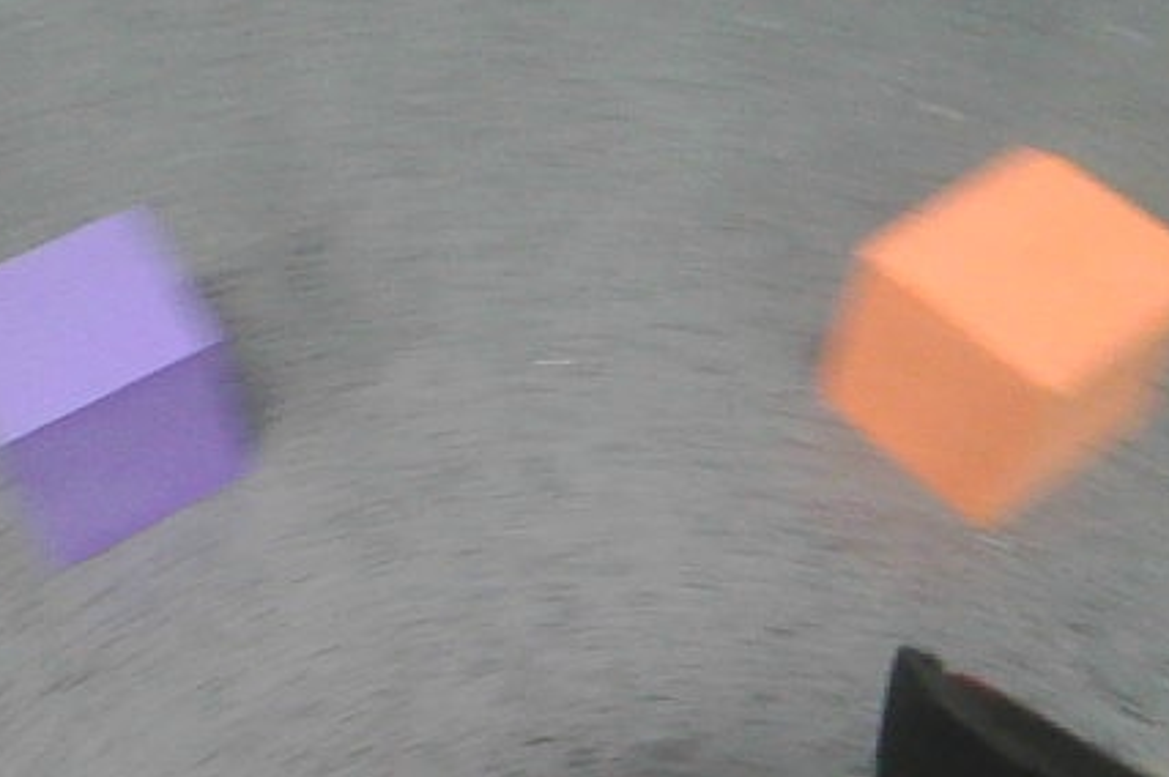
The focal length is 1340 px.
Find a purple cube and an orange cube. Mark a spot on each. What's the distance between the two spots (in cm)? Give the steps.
Purple cube: pixel (86, 354), depth ≈ 35.1 cm
Orange cube: pixel (1017, 313), depth ≈ 32.6 cm
Offset in the image plane ≈ 23.1 cm
Depth offset = 35.1 − 32.6 = 2.5 cm
Total distance = √(offset in the image plane² + depth offset²) = √(23.1² + 2.5²) = 23.2 cm
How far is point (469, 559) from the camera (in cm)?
37.3
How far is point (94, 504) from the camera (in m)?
0.369
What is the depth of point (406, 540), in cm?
37.8
